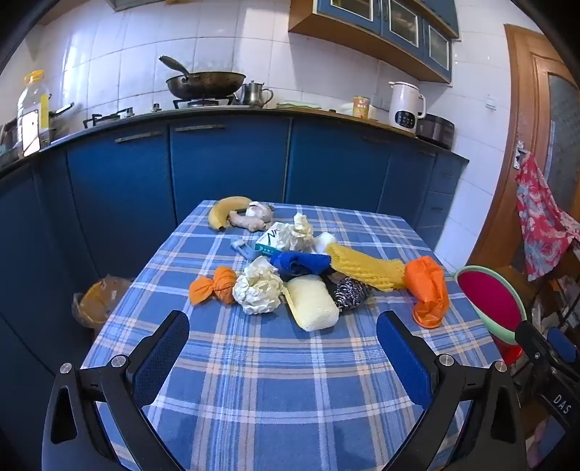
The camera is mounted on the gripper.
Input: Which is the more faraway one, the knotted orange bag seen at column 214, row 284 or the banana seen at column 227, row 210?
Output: banana
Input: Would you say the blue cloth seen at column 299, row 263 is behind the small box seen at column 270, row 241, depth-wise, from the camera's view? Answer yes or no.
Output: no
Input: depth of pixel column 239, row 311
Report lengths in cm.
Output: 26.0
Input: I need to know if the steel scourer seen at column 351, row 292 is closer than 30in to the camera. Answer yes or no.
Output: yes
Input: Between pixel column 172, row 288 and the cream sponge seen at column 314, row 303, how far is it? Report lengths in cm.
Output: 19.2
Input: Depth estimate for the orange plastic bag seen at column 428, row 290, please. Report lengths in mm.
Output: 258
